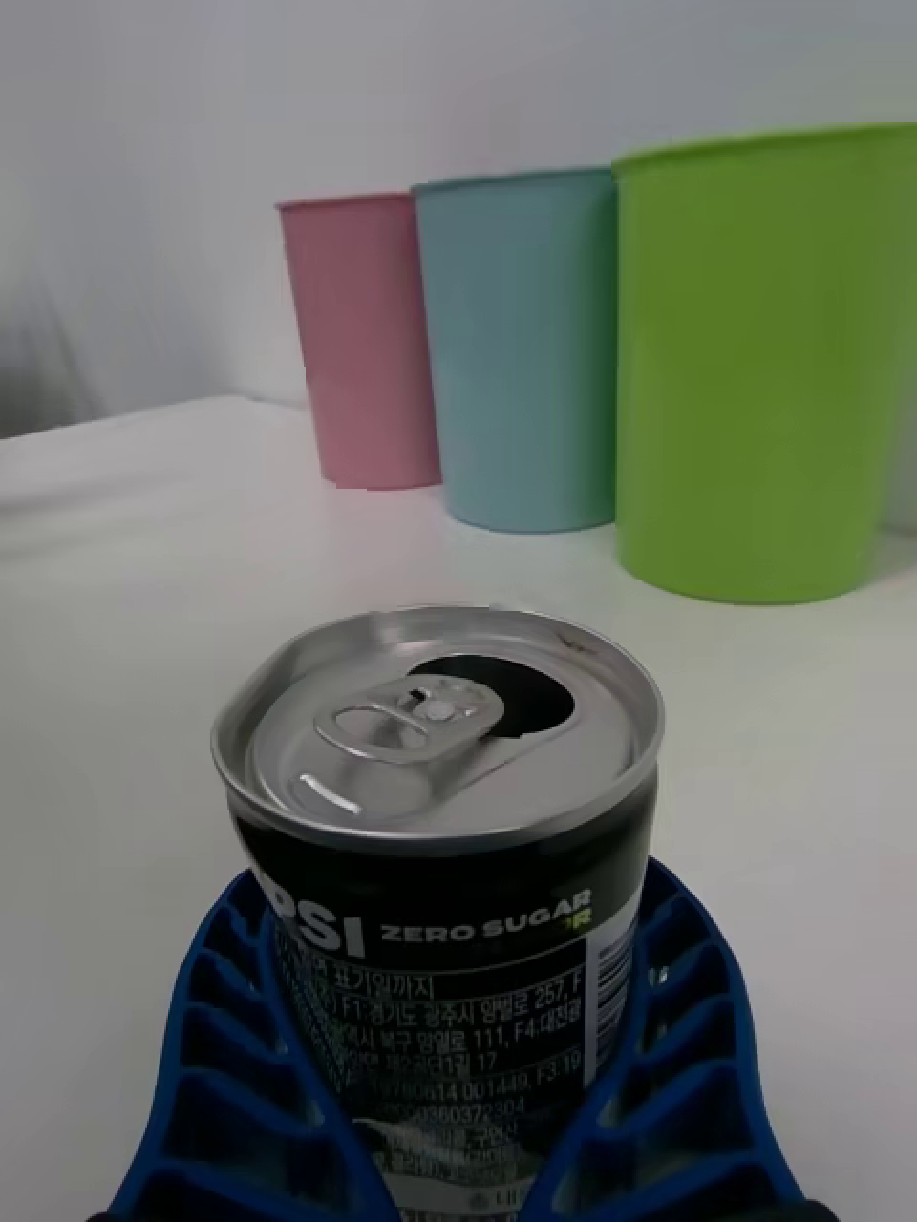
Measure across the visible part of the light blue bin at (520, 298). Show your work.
Real span: about 22.0 cm
Edges: (513, 177), (546, 532)
Span in pixels = sqrt((546 - 513)^2 + (532 - 177)^2) = 357 px
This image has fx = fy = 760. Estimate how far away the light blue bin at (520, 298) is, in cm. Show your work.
Depth = focal length * real span / span in pixels = 760 * 22.0 / 357 = 46.8 cm
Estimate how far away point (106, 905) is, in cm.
24.8
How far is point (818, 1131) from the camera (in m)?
0.173
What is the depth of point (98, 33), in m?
1.008
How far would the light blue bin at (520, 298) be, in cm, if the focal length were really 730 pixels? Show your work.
Depth = focal length * real span / span in pixels = 730 * 22.0 / 357 = 45.0 cm
